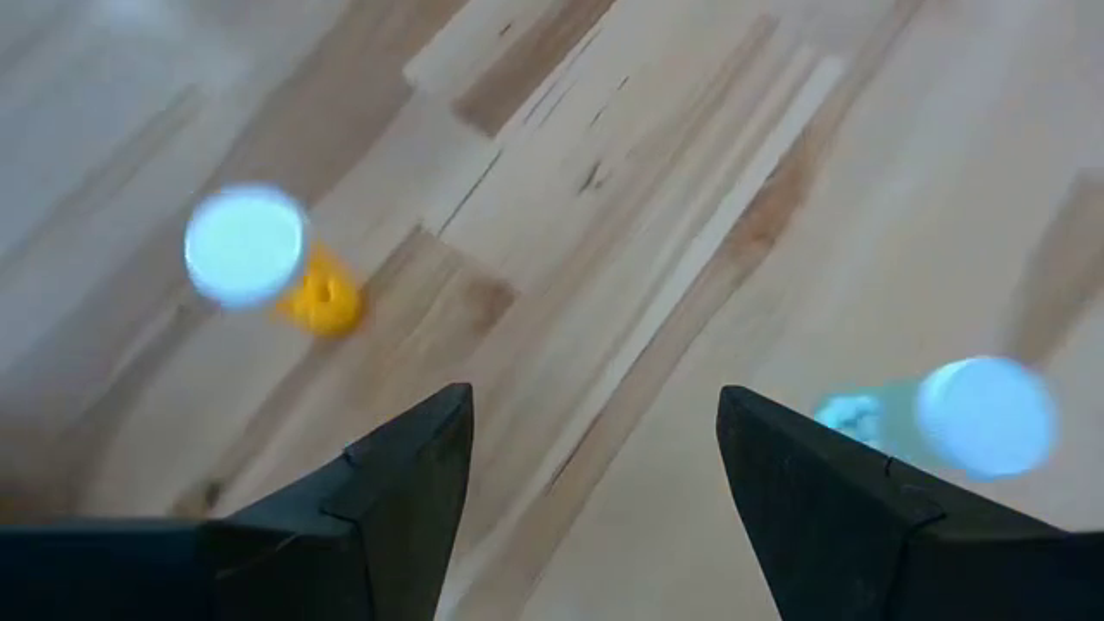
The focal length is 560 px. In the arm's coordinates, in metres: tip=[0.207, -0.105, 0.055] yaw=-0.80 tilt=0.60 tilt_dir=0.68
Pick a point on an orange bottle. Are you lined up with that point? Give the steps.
Orange bottle: pixel (259, 259)
Spot straight below the gripper: (569, 432)
Gap right in the picture ~ -0.077 m
Gap up in the picture ~ 0.036 m
Picture right, in the arm's axes = (cos(yaw), sin(yaw)) = (cos(-0.80), sin(-0.80)) = (0.697, -0.717)
Picture up, in the arm's axes = (-sin(yaw), cos(yaw)) = (0.717, 0.697)
Move = gap right * picture right + gap up * picture up = -0.077 * (0.697, -0.717) + 0.036 * (0.717, 0.697) = (-0.028, 0.080) m
Target = tip + move = (0.207, -0.105) + (-0.028, 0.080) = (0.179, -0.025) m
Distance to move = sqrt((-0.028)**2 + 0.080**2) = 0.085 m
Lined up (within 0.02 m)? 0.085 >= 0.02, so no
